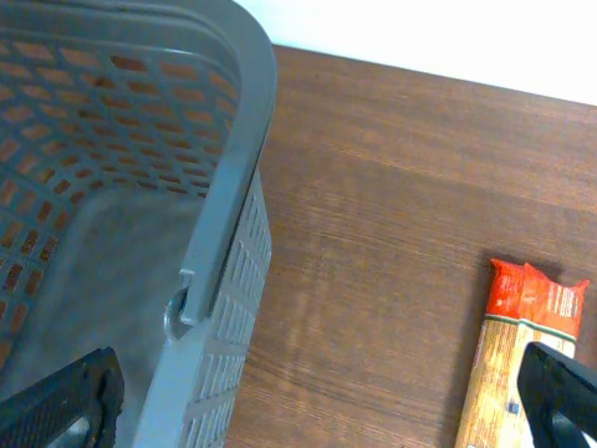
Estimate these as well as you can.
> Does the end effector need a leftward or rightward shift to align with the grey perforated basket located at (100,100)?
Looks like left.
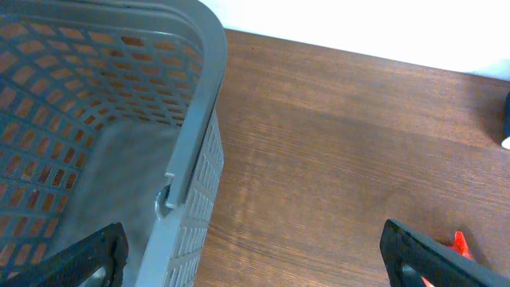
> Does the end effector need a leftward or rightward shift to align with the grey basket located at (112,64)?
Looks like left.
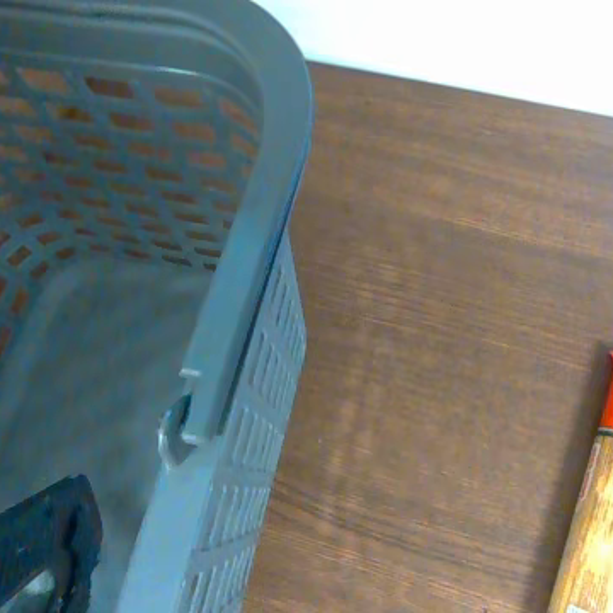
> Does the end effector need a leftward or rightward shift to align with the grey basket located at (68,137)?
Looks like left.
